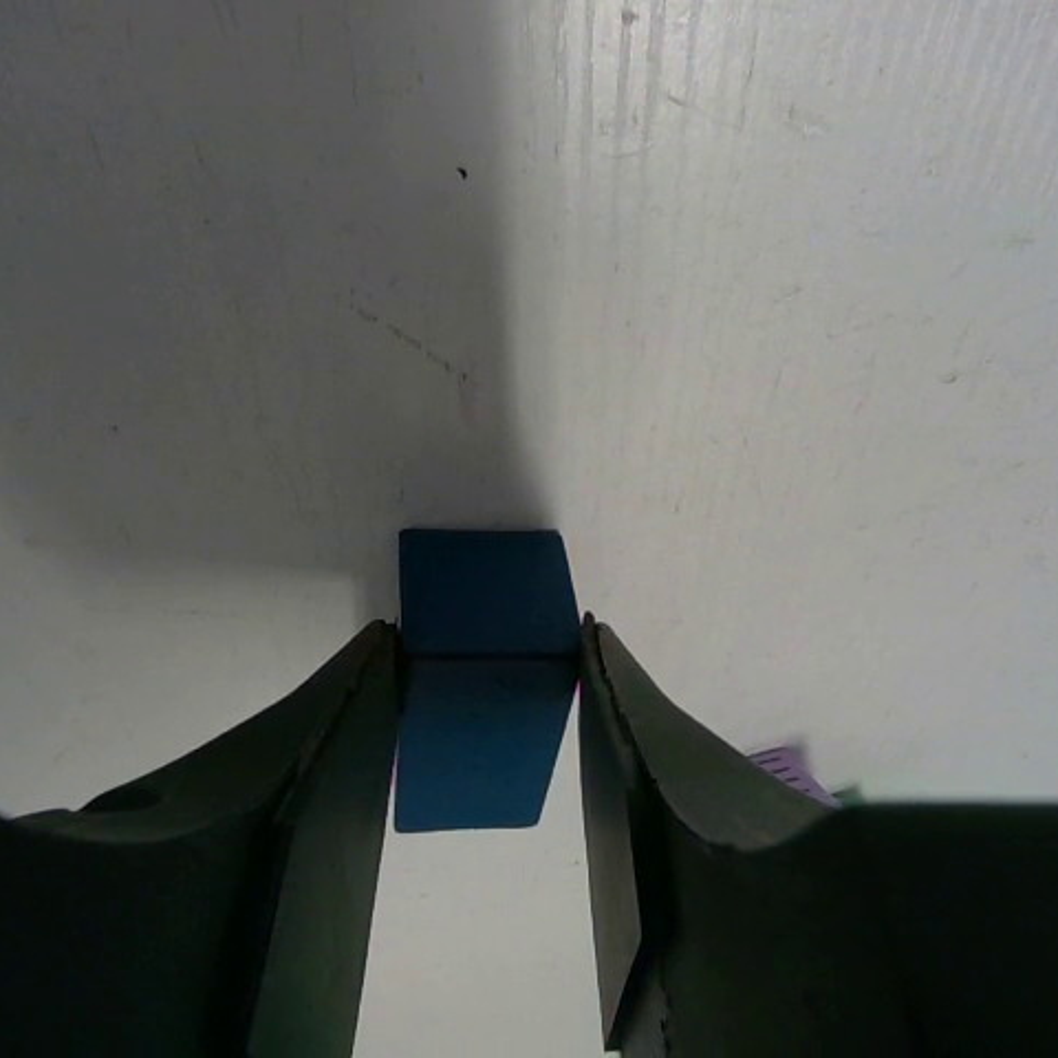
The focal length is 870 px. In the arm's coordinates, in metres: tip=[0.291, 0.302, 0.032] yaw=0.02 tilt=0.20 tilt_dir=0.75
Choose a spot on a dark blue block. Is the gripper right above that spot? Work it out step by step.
Dark blue block: at (479, 594)
Where the gripper would land: (490, 638)
Error right in the image ≈ -0.002 m
Error up in the image ≈ 0.008 m
Image right, in the arm's axes = (cos(yaw), sin(yaw)) = (cos(0.02), sin(0.02)) = (1.000, 0.020)
Image up, in the arm's axes = (-sin(yaw), cos(yaw)) = (-0.020, 1.000)
Move = error right × image right + error up × image up = -0.002 × (1.000, 0.020) + 0.008 × (-0.020, 1.000) = (-0.002, 0.008) m
Target = tip + move = (0.291, 0.302) + (-0.002, 0.008) = (0.289, 0.310) m
Distance to move = √((-0.002)² + 0.008²) = 0.008 m
Lined up (within 0.02 m)? 0.008 < 0.02, so yes
